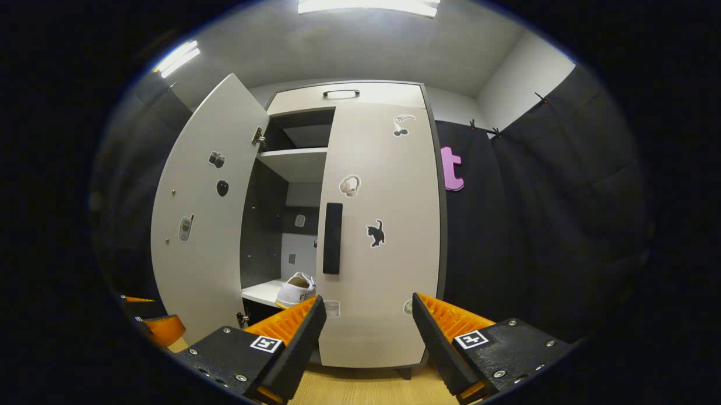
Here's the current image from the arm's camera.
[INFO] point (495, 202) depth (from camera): 82.3 centimeters
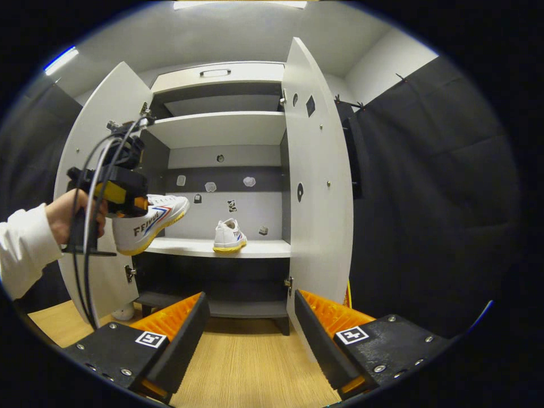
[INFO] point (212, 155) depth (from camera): 75.9 centimeters
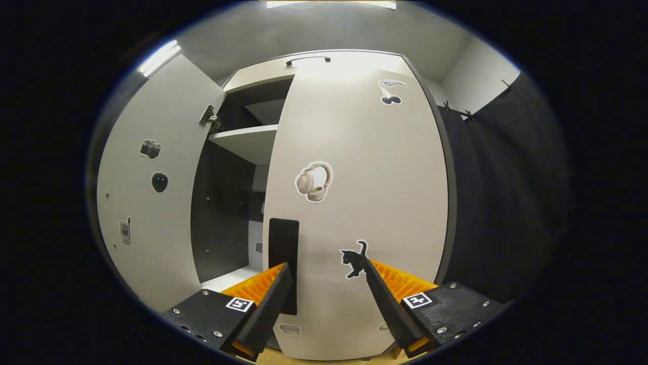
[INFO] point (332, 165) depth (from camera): 21.5 centimeters
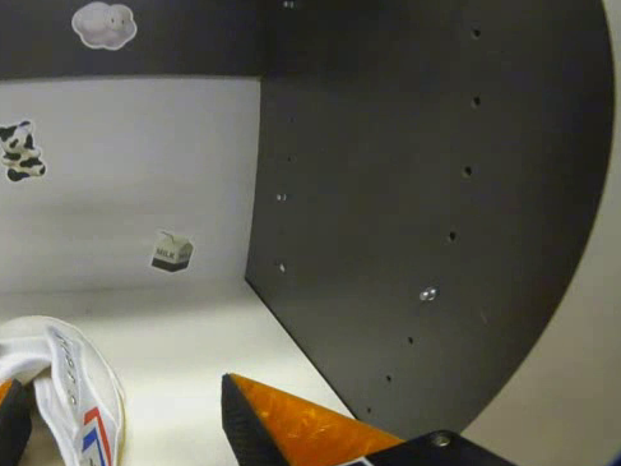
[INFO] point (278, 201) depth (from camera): 35.1 centimeters
